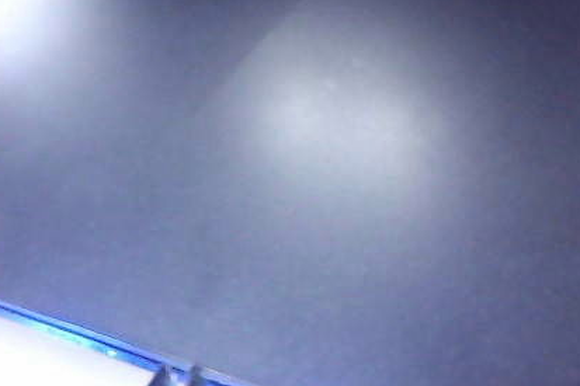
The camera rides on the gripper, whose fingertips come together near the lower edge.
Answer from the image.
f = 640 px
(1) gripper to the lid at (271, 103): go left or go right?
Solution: I'm going with right.
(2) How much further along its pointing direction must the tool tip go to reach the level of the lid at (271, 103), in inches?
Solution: Around 2.2 inches forward.
